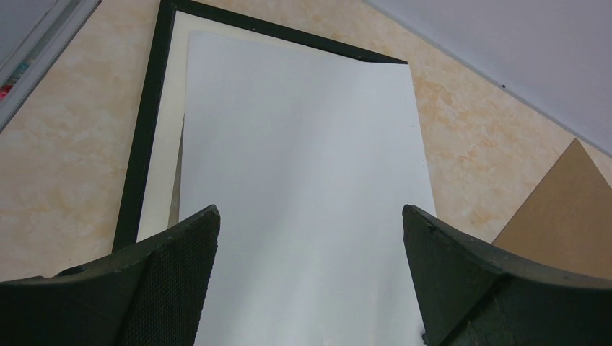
### Work out how far pixel (468, 20) is from the cream inner panel at (162, 144).
A. 30.6 centimeters
B. 48.1 centimeters
B

### Which one is farther, camera-wise: the cream inner panel at (162, 144) or pixel (444, 96)?
A. the cream inner panel at (162, 144)
B. pixel (444, 96)
B

### ok so pixel (291, 89) and pixel (396, 69), which one is further away from the camera in this shot
A. pixel (291, 89)
B. pixel (396, 69)
B

### I want to know how far pixel (468, 20) is from the camera.
A. 48.3 centimeters
B. 29.0 centimeters
A

### depth from camera for pixel (183, 181)
A. 16.1 centimeters
B. 3.9 centimeters
C. 7.9 centimeters
D. 32.6 centimeters
D

### Need depth of pixel (307, 210) from the camera.
A. 64.4 centimeters
B. 36.8 centimeters
C. 21.0 centimeters
B

### Along the viewing direction, how far away is pixel (376, 182)?
A. 41.1 centimeters
B. 120.0 centimeters
C. 70.2 centimeters
A

### Kindly provide the distance between pixel (291, 89) and pixel (444, 96).
A. 25.9 centimeters
B. 143.2 centimeters
C. 45.8 centimeters
D. 81.0 centimeters
A

